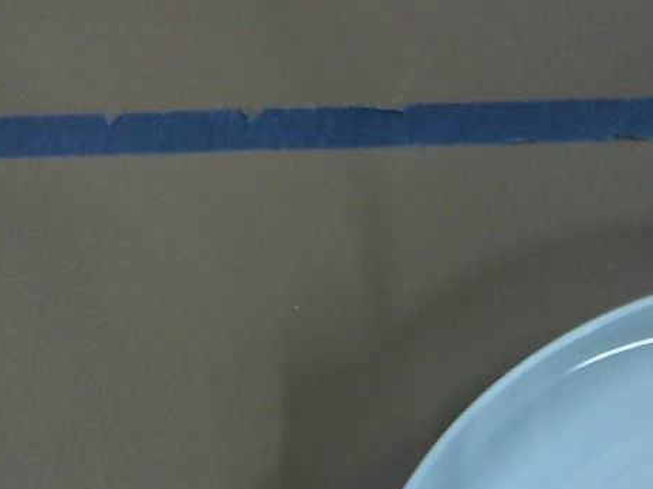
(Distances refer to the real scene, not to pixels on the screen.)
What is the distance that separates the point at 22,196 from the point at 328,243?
0.241ft

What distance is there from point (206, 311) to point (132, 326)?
1.8 centimetres

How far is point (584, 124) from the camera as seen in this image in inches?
6.14

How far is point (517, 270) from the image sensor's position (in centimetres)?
15.7

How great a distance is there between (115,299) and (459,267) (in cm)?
8.2

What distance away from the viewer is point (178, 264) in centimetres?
15.6

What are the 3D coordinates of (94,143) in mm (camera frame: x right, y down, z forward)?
(-55, -24, 154)

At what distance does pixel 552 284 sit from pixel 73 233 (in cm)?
11.4

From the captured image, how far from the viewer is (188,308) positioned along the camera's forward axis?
0.512 ft

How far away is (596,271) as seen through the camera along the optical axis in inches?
6.21

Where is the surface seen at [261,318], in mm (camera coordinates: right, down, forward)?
(-15, 18, 156)

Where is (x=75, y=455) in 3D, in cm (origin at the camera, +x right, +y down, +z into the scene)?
(-6.1, 5.1, 15.7)

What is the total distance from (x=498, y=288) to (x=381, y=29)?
0.067m

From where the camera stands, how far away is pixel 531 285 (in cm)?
15.7

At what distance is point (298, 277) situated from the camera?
156 millimetres

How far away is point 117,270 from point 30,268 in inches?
0.82

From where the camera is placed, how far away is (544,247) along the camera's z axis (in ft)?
0.516

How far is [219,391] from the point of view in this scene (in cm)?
15.7
